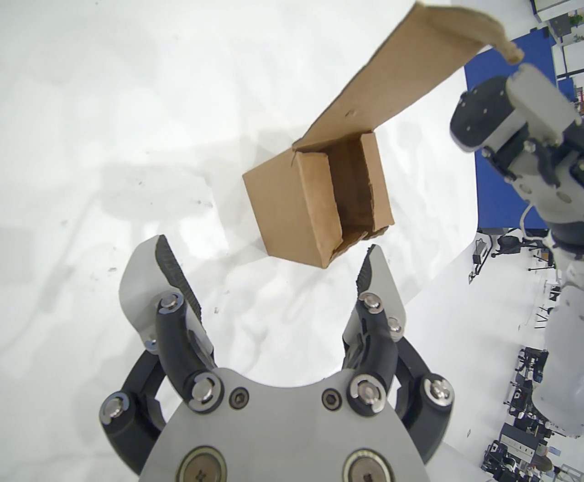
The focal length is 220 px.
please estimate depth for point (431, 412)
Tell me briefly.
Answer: Approximately 61 mm.
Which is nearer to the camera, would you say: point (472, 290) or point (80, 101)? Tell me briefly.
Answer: It's point (80, 101).
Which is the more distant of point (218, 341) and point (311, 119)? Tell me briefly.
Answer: Point (311, 119), I'd say.
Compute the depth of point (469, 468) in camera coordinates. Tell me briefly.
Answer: Maybe 239 mm.
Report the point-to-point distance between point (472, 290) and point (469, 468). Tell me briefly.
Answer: I get 2891 mm.
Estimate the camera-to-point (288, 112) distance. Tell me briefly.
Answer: I'd estimate 213 mm.
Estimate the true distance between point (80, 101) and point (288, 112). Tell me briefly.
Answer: Roughly 164 mm.
